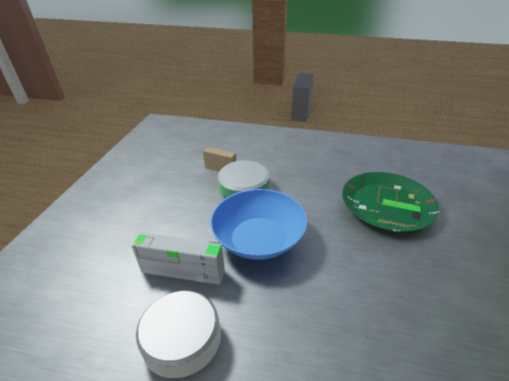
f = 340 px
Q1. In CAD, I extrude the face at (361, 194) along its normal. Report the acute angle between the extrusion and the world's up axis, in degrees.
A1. Roughly 1°.

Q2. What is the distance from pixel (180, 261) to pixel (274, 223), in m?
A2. Roughly 0.156 m.

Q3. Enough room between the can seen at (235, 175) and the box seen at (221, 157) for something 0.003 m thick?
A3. Yes.

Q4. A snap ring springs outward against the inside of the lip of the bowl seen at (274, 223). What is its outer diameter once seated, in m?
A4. Roughly 0.129 m.

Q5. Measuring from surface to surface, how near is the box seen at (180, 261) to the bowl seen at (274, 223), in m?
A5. Roughly 0.006 m.

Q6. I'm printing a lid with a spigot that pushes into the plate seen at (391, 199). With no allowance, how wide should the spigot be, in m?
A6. Roughly 0.146 m.

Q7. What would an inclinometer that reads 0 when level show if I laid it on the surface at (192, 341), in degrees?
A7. Roughly 0°.

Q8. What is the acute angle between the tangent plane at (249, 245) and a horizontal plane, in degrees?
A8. Roughly 0°.

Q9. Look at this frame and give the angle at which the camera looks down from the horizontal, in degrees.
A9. Roughly 38°.

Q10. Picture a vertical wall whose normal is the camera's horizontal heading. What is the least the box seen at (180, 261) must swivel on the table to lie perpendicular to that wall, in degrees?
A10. Roughly 77°.

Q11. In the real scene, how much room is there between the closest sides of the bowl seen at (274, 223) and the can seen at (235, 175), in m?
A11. Roughly 0.012 m.

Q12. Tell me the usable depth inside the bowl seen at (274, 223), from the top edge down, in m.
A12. Roughly 0.035 m.

